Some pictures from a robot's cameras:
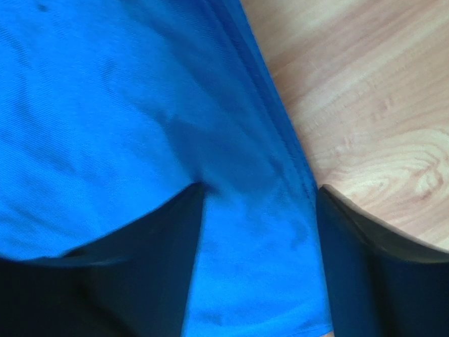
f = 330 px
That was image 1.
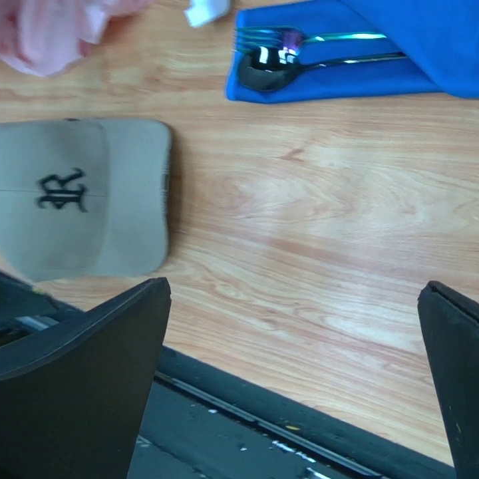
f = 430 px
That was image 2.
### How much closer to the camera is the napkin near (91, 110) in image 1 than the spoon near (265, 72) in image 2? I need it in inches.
8.5 inches.

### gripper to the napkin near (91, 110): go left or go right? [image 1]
Left.

